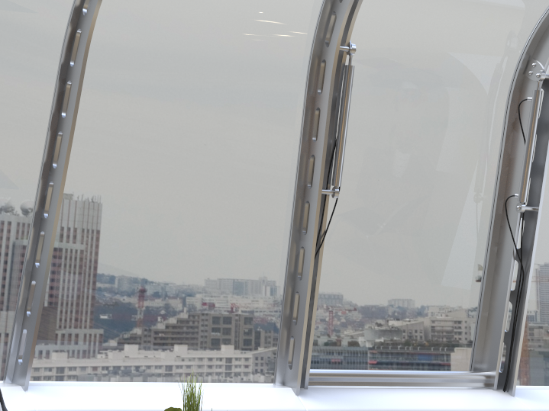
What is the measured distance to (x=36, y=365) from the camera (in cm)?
416

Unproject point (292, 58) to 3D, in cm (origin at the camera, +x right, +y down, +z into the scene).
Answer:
(11, -93, 428)

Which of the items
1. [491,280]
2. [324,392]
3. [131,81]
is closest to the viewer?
[131,81]

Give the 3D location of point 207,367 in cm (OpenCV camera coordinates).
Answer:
(-44, 106, 443)

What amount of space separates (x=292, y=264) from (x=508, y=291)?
4.95 ft

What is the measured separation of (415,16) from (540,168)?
4.31 ft

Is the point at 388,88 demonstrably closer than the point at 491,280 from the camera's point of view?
Yes

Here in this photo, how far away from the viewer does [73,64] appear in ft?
12.9

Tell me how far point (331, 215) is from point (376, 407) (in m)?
1.25

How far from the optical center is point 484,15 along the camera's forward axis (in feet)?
14.2

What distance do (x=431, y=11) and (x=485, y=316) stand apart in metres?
2.16

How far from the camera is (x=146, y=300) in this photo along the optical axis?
4.27 metres

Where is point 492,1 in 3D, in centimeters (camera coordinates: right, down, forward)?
(137, -128, 425)

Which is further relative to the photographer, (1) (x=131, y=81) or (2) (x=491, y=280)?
(2) (x=491, y=280)

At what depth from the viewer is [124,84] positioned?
4071 mm

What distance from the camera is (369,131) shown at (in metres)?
4.49

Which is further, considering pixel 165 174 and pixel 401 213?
pixel 401 213

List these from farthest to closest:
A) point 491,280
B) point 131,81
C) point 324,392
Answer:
point 491,280, point 324,392, point 131,81

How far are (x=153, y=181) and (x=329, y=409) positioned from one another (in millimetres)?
1764

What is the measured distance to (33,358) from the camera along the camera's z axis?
388 cm

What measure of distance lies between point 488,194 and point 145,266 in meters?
2.41

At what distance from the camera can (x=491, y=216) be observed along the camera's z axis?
15.7 ft

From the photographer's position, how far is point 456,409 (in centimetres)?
433
